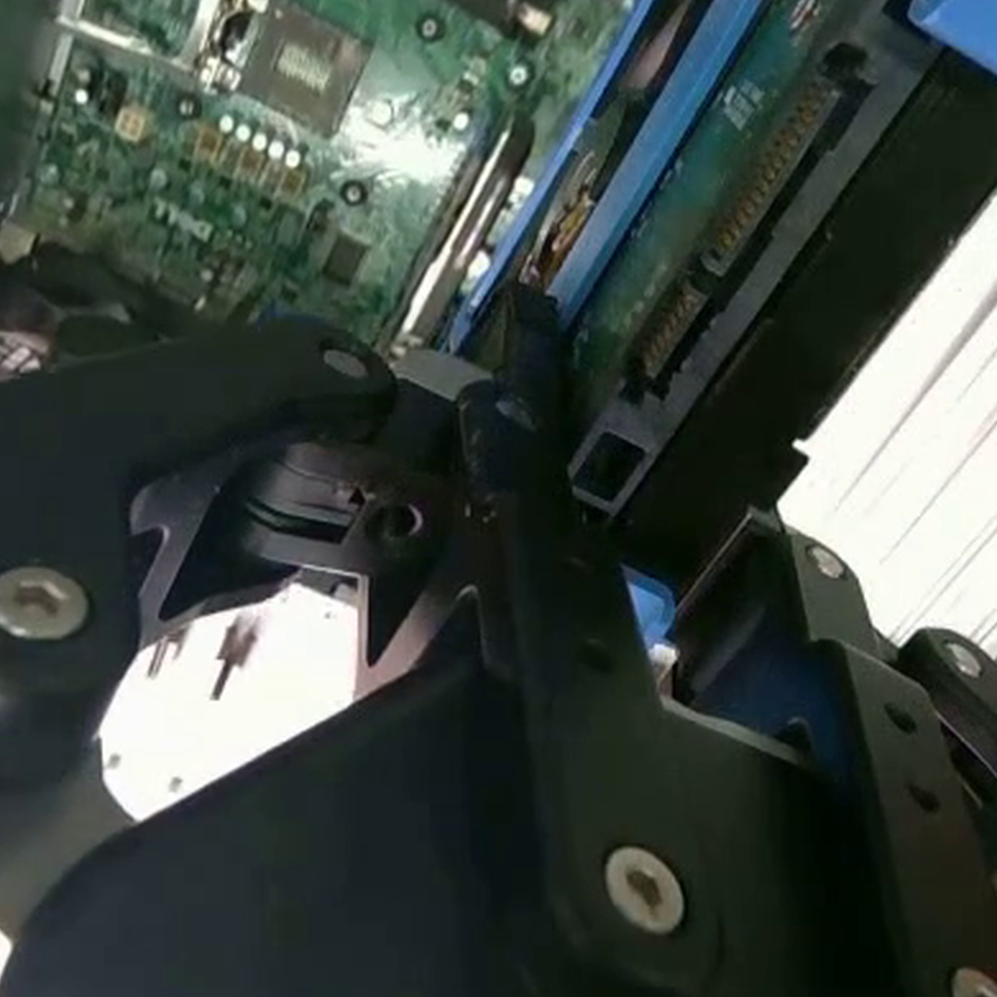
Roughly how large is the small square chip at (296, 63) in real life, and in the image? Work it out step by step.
True span ≈ 4.2 cm
Edges: (253, 42), (351, 91)
Apparent span = √((351 − 253)² + (91 − 42)²) = 110 px
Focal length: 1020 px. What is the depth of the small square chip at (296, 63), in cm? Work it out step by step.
Depth = focal length × true span / apparent span = 1020 × 4.2 / 110 = 38.9 cm
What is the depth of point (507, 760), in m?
0.072
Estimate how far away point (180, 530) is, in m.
0.096
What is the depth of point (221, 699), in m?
0.558
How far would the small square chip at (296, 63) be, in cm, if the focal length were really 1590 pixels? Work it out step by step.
Depth = focal length × true span / apparent span = 1590 × 4.2 / 110 = 60.7 cm
